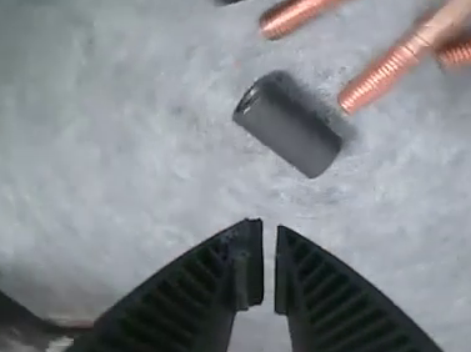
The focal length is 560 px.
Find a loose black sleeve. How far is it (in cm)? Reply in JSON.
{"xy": [291, 124], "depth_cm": 17.9}
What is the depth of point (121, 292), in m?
0.243
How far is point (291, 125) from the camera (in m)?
0.179
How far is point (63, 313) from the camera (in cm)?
25.1
